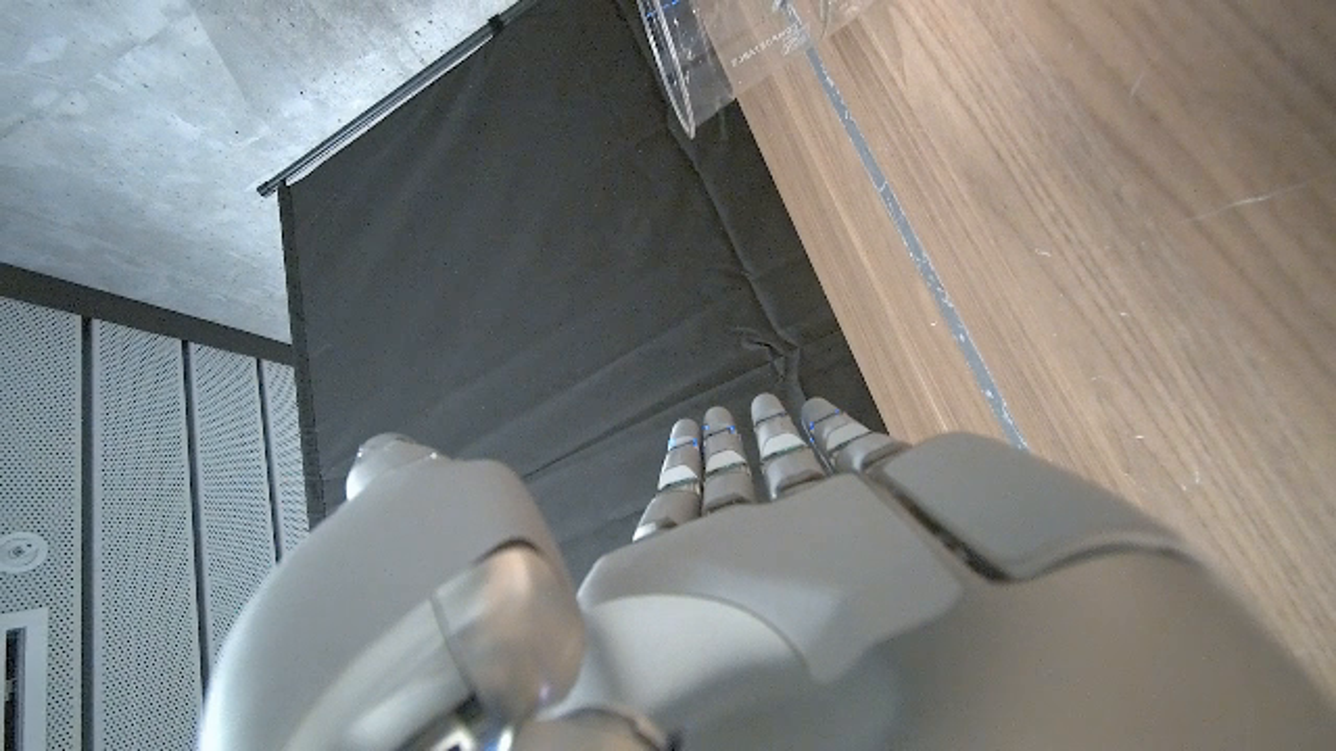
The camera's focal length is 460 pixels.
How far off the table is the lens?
15.0 centimeters

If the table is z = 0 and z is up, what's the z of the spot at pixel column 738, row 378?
14.0 centimeters

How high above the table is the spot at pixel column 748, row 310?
9.6 centimeters

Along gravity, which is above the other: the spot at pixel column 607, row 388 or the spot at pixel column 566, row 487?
The spot at pixel column 566, row 487

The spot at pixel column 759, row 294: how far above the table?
7.6 centimeters

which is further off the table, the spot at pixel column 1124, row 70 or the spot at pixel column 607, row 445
The spot at pixel column 607, row 445

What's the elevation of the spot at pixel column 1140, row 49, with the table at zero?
0.0 centimeters

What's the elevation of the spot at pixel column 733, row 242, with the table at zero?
8.1 centimeters

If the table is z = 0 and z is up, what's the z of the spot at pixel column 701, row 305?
15.1 centimeters

